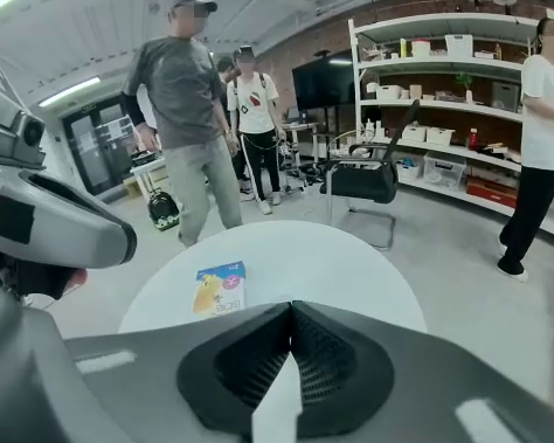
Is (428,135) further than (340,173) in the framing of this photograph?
Yes

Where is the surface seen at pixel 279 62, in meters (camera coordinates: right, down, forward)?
(-0.014, -3.018, 2.686)

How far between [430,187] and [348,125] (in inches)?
58.44

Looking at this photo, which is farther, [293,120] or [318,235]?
[293,120]

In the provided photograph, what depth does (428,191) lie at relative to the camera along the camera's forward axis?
5.096 feet

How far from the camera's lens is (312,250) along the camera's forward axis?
34.0 cm

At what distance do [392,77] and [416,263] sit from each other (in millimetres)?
2197

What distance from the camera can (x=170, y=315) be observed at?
0.265 metres

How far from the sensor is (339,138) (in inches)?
93.79

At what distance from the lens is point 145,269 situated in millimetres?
1386

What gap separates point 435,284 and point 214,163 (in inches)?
58.42

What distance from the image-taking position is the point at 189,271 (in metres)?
0.348

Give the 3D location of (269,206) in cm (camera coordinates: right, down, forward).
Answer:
(-8.1, -15.9, 185.1)

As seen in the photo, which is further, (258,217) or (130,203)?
(130,203)

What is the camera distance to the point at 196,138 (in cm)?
86.4

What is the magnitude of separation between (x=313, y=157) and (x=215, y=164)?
2.492m

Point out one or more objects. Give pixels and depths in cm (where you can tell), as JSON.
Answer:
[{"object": "grey shirt", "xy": [186, 98]}, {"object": "black office chair", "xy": [362, 180], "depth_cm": 97.8}]

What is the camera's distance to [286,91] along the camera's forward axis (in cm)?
289.0
